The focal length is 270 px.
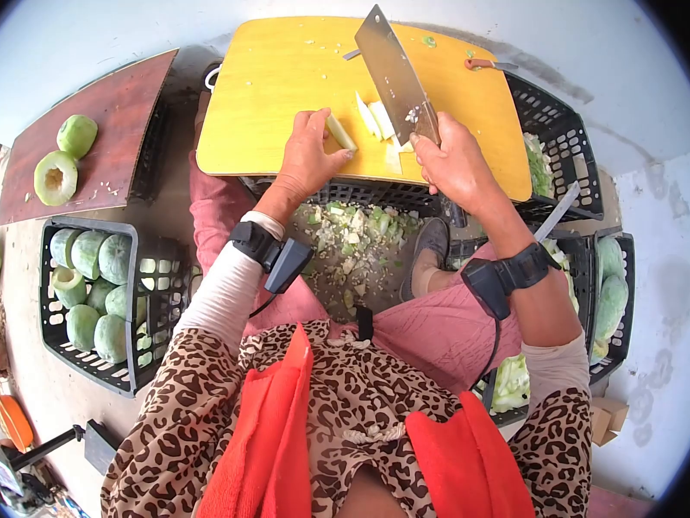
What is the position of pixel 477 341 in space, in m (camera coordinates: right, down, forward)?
(0.176, 0.106, 0.305)

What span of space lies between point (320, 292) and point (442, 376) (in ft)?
1.290

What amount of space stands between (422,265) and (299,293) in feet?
0.977

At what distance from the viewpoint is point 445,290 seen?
0.387 m

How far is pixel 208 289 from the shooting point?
26.1 cm

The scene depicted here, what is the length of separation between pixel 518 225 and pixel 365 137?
0.262 meters

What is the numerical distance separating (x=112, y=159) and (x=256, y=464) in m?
0.577

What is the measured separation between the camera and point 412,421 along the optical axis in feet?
0.564

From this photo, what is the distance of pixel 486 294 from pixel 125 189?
57.9cm

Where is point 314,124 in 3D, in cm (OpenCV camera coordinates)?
(-3.7, -17.4, 31.0)

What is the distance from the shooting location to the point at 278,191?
30.4 centimetres

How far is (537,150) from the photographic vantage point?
28.00 inches

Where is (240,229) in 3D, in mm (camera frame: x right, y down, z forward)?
(-117, -34, 281)

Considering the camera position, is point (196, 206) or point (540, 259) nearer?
point (540, 259)

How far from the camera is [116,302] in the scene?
0.495 metres

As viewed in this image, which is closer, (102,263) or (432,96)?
(432,96)

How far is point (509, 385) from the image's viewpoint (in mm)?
485

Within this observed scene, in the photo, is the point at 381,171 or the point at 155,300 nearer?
the point at 381,171

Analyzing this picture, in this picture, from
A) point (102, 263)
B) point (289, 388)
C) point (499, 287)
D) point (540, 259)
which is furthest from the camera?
point (102, 263)

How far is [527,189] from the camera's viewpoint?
40.3 centimetres

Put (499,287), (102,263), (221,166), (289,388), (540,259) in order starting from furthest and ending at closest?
1. (102,263)
2. (221,166)
3. (499,287)
4. (540,259)
5. (289,388)

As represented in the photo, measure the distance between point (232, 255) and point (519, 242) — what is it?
0.301 meters

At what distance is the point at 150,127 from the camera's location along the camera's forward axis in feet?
1.742
